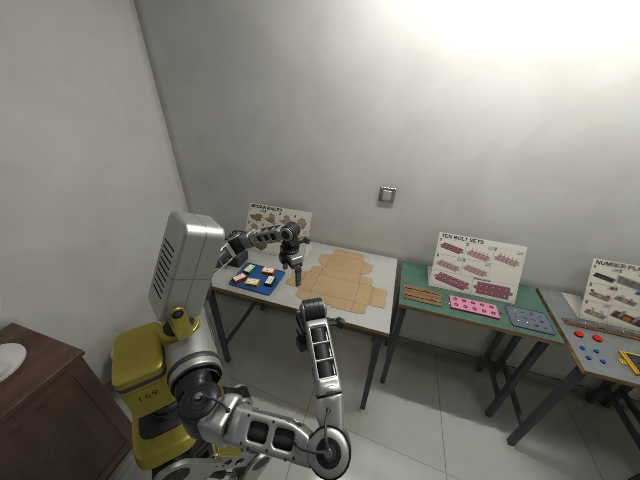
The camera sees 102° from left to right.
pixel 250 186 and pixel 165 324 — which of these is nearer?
pixel 165 324

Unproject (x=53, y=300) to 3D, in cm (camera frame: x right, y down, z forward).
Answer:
(-130.2, 29.6, 127.1)

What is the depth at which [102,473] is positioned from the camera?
1.231 meters

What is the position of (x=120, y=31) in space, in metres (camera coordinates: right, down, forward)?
(-1.019, -1.065, 1.329)

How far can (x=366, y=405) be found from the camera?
1.640 m

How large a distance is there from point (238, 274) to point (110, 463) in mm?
1070

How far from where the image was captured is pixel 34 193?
3.705 ft

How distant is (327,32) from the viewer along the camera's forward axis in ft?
3.860

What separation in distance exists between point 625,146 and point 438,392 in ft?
5.280

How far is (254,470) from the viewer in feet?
3.376

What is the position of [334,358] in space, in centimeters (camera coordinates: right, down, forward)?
(3.4, 27.5, 60.3)

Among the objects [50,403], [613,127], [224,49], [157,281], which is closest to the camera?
[157,281]

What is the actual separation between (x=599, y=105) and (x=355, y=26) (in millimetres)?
1036

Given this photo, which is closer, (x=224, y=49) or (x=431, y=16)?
(x=431, y=16)

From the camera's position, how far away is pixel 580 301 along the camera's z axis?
137.7 centimetres

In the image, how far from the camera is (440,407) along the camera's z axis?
64.74 inches

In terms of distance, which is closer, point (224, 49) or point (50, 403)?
point (50, 403)

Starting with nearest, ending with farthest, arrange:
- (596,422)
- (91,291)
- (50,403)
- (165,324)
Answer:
(165,324)
(50,403)
(91,291)
(596,422)

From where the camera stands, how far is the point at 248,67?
53.27 inches

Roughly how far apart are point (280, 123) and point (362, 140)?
469 millimetres

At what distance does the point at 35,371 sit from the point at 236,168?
4.248 feet

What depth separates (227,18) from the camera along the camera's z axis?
1.269m

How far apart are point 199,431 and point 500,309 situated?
4.573 feet
